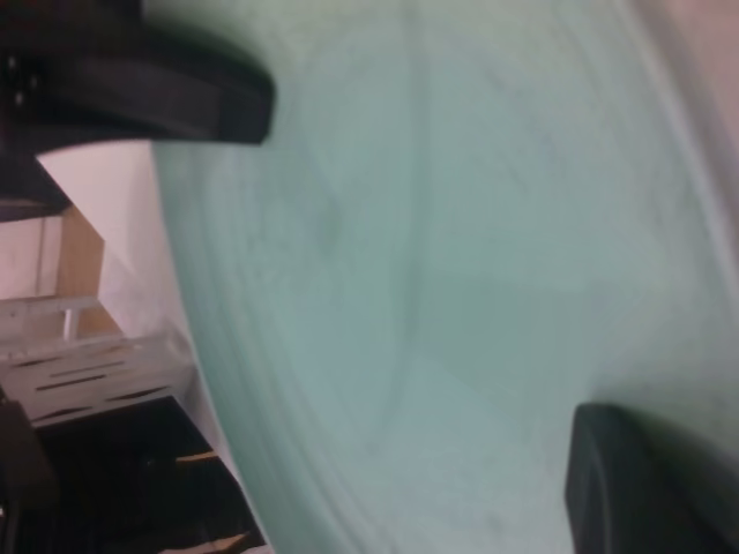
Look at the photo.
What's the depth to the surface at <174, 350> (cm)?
129.8 cm

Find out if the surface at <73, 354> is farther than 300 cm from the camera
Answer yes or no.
No

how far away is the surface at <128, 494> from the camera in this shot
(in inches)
46.9 in

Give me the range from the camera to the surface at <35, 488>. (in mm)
451 mm

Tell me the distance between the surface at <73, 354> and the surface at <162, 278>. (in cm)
85.0 cm

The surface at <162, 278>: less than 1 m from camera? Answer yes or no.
Yes

